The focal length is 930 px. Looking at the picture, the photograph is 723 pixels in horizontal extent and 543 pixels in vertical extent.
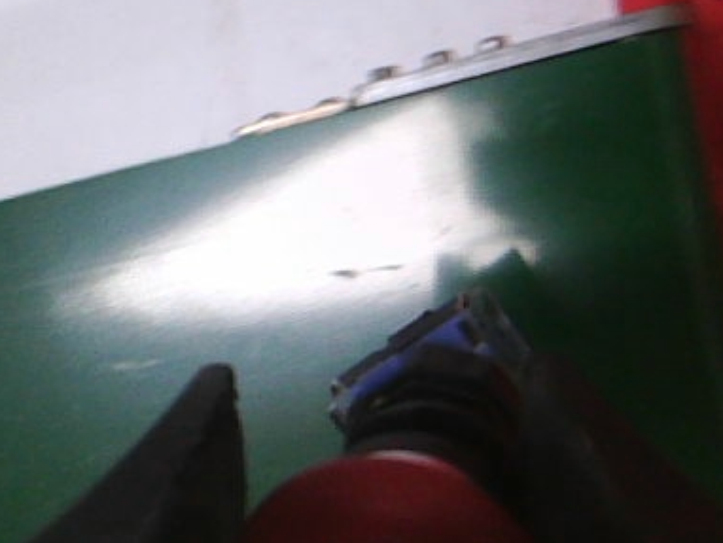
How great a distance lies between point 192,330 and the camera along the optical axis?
0.786 ft

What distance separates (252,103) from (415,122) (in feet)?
0.314

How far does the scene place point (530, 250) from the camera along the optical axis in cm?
22.1

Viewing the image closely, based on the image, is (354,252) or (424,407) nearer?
(424,407)

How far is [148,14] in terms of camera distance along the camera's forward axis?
1.014 ft

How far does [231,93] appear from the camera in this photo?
0.305 m

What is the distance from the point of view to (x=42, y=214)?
24.5 cm

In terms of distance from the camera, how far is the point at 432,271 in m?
0.226

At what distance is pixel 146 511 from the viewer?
0.271 ft

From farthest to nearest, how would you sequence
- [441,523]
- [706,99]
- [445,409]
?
[706,99]
[445,409]
[441,523]

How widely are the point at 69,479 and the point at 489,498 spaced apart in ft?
0.575

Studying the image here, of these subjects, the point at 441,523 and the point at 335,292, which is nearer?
the point at 441,523

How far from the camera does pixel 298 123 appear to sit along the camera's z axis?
23.0cm

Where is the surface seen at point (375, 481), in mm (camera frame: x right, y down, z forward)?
(1, 21, 98)

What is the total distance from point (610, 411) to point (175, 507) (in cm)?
4.6

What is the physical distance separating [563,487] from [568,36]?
0.474 ft

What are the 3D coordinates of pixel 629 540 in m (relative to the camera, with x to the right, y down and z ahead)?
(0.021, 0.021, 0.076)

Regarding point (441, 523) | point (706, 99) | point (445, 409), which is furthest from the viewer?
point (706, 99)

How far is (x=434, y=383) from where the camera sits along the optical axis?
129 millimetres

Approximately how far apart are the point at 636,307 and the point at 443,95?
0.067 meters

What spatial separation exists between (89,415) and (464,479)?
6.62 inches

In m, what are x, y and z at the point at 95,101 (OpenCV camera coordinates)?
(-0.090, -0.058, 0.315)
